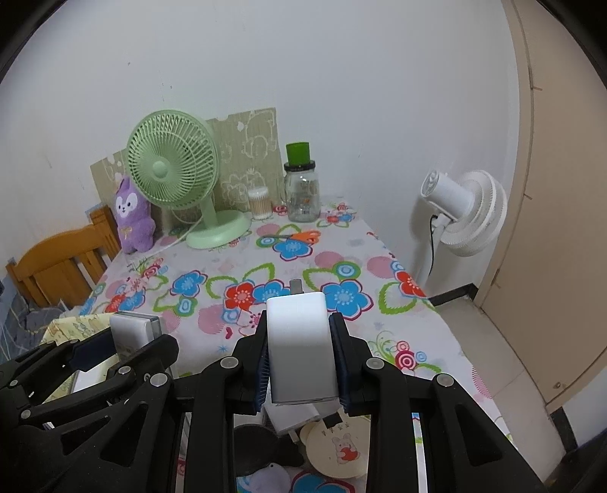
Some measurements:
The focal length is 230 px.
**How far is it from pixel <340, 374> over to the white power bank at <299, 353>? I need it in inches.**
About 0.7 in

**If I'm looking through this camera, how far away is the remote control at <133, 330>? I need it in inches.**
About 4.3 in

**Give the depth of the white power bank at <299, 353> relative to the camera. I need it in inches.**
About 3.4 in

